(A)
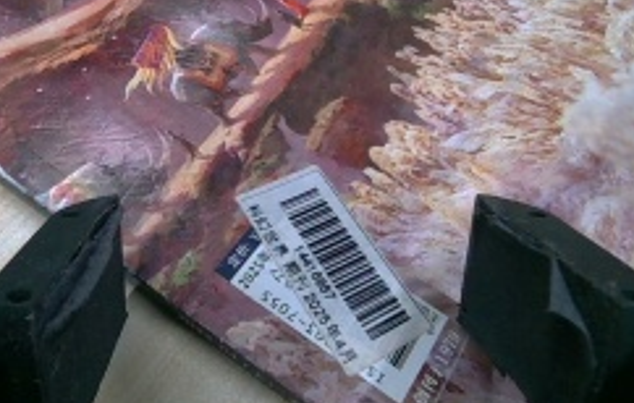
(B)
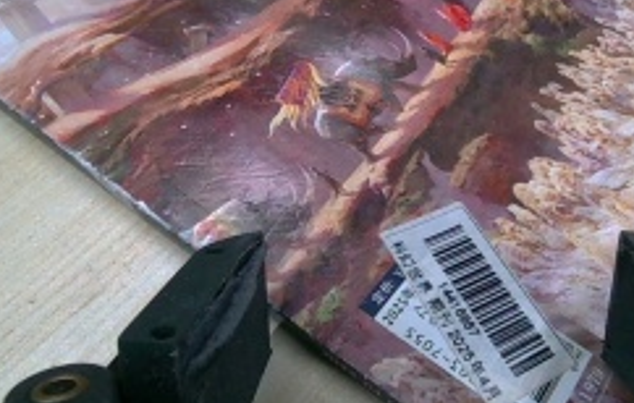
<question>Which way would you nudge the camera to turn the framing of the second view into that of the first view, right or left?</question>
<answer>right</answer>
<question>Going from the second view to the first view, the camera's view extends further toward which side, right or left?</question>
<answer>right</answer>
